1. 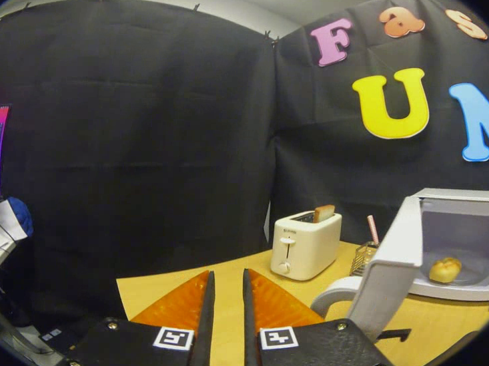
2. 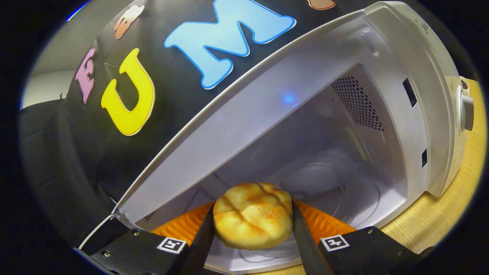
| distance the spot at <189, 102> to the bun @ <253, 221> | 42.7 cm |
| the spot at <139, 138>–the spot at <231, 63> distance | 42.3 cm |
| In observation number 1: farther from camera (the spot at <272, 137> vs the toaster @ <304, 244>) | The spot at <272, 137> |
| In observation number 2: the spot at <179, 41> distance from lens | 38.6 cm |
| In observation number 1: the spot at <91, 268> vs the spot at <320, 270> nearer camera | The spot at <320, 270> |
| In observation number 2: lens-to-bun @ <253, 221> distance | 9.6 cm |
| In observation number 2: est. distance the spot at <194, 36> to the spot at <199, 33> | 1.6 cm |
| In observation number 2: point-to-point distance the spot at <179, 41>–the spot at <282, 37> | 31.3 cm |
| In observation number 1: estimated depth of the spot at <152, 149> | 74.1 cm |
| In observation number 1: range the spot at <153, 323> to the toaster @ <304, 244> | 43.7 cm |
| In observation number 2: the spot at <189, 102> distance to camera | 44.4 cm |
